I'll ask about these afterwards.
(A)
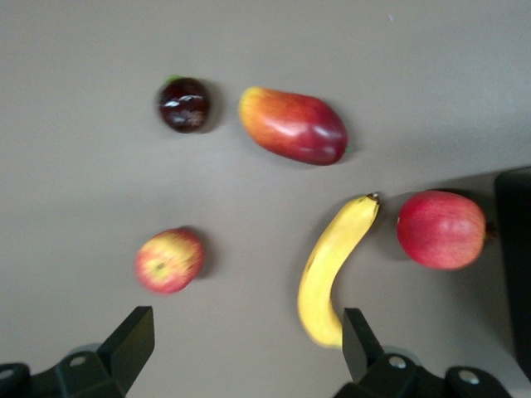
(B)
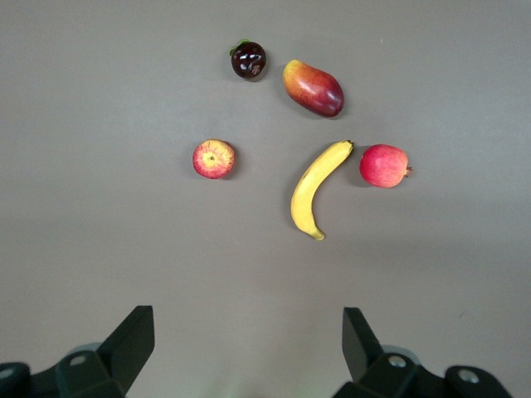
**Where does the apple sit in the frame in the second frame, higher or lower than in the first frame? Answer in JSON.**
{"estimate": "higher"}

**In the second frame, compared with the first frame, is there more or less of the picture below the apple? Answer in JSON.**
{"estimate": "more"}

